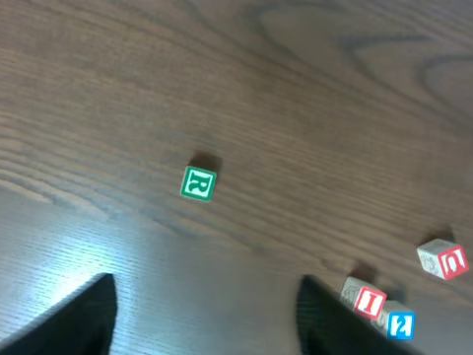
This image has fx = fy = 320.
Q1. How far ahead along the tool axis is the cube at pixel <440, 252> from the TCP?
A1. Approximately 20.0 cm.

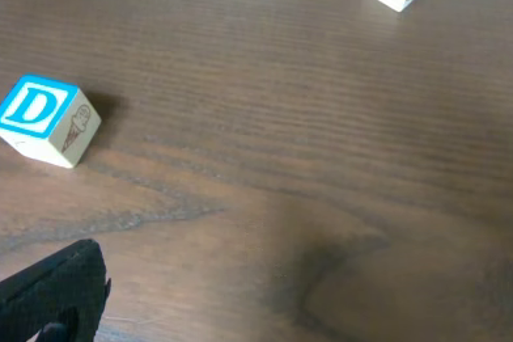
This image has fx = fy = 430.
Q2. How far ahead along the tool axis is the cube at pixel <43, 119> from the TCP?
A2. Approximately 9.9 cm.

